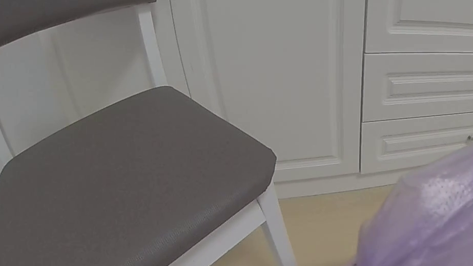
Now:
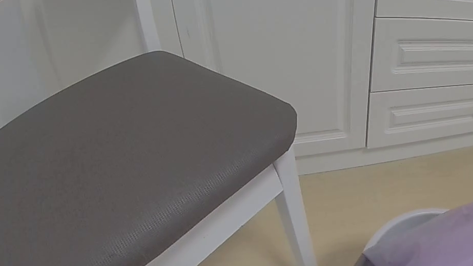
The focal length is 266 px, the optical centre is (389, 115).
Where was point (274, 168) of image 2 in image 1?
[257, 202]
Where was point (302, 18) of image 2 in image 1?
[295, 55]
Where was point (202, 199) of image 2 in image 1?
[193, 230]
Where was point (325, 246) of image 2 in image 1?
[316, 265]
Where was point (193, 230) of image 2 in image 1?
[188, 253]
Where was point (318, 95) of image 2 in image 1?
[312, 124]
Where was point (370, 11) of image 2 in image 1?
[359, 47]
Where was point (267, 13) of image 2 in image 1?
[263, 50]
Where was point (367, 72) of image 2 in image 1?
[358, 103]
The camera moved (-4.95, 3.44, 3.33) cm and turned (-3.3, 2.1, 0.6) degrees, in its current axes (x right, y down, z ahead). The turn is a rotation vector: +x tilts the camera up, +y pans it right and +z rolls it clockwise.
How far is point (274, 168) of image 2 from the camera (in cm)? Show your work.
In image 1: (257, 202)
Lens distortion: too large to triangulate
Depth by eye: about 25.9 cm
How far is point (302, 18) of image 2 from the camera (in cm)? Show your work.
In image 1: (295, 55)
Lens distortion: too large to triangulate
Depth by eye: about 49.4 cm
